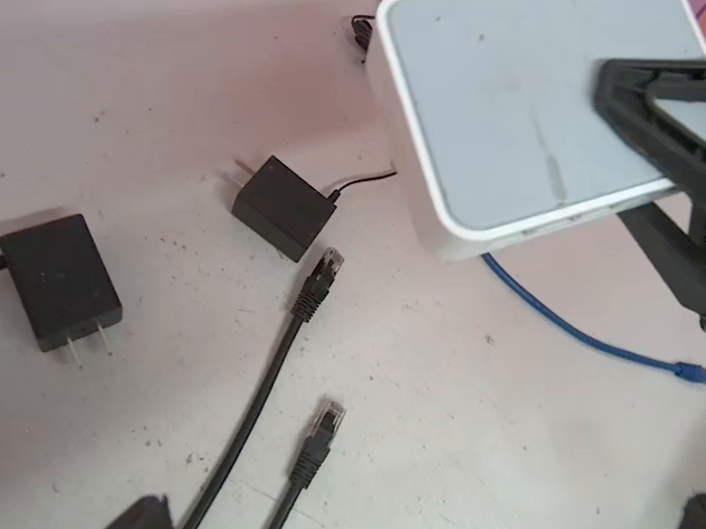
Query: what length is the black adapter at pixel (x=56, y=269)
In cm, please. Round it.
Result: about 5 cm
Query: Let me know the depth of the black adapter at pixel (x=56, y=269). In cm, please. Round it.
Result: about 24 cm
